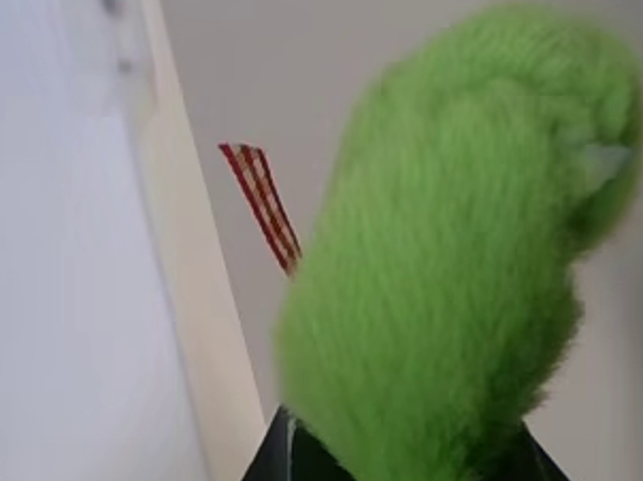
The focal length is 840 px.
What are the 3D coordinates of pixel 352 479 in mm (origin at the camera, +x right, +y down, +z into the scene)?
(2, 19, 65)

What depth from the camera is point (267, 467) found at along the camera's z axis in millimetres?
67

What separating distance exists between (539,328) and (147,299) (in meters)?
0.596

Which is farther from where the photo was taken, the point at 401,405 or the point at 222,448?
the point at 222,448

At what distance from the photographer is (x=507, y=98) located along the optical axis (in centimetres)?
6.8

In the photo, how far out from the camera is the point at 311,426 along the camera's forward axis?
6.8cm

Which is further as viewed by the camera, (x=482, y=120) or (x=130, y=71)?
(x=130, y=71)

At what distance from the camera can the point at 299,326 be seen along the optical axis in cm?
6.9

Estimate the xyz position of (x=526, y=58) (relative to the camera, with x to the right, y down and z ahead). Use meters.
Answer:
(0.017, -0.015, 0.072)

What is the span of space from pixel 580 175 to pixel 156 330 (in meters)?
0.590

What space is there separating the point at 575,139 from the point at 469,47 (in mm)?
13

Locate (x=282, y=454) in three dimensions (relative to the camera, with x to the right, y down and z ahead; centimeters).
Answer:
(-0.3, 1.8, 6.7)

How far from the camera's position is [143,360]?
24.69 inches

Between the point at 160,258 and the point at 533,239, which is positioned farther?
the point at 160,258

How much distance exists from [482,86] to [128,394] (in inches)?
22.96

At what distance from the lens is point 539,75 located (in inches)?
2.82

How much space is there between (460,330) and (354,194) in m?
0.014

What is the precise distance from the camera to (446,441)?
0.064 metres

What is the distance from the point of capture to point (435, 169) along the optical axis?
66mm

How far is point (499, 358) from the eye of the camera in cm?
6.4
